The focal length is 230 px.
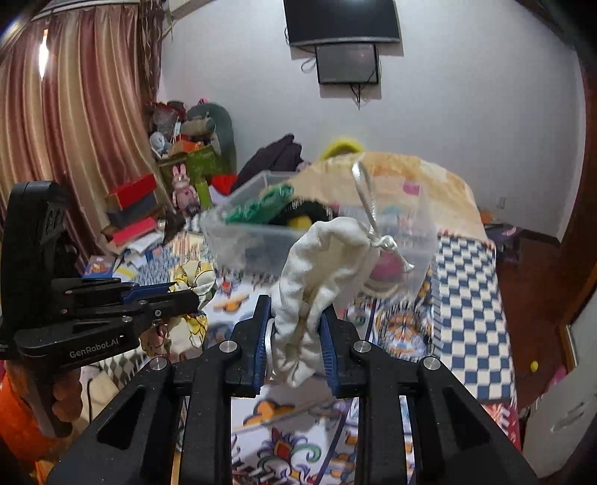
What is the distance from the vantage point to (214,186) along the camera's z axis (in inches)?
48.77

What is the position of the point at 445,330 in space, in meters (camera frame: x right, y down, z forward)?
(0.154, 0.083, 0.183)

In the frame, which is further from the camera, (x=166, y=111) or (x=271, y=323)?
(x=166, y=111)

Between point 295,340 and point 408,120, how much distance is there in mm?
1625

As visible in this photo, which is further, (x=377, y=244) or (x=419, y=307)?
(x=419, y=307)

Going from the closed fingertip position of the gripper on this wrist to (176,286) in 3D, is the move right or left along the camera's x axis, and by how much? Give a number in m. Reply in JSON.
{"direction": "left", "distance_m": 0.098}

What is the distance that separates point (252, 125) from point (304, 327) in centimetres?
186.4

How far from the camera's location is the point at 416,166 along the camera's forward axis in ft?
2.389

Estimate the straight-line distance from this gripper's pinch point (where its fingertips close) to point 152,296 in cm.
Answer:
10.4

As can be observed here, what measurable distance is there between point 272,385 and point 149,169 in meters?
1.929

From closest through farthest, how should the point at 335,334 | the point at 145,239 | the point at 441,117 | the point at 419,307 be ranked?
the point at 335,334, the point at 419,307, the point at 145,239, the point at 441,117

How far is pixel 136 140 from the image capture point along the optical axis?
1.400 m

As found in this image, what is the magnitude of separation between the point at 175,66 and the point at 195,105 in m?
0.532

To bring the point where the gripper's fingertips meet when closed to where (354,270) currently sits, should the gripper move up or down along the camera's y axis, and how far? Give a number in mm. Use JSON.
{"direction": "up", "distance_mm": 26}

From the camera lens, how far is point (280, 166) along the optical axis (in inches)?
37.14

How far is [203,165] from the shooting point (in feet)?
5.161

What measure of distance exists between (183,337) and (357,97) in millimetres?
1631

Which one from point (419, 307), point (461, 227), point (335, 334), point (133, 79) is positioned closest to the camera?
point (335, 334)

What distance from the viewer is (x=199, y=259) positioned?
33.6 centimetres

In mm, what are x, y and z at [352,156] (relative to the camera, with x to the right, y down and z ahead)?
(247, -371, 861)

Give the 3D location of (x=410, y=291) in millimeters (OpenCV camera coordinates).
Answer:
(119, 43, 207)

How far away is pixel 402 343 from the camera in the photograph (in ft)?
0.607

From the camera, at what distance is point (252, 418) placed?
0.147 meters

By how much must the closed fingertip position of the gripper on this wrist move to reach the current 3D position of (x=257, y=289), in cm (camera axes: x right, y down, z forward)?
(-4.1, 1.3, 14.1)

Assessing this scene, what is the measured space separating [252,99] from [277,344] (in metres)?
1.864

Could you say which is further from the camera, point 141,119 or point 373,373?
point 141,119

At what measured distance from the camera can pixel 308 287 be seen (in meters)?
0.107
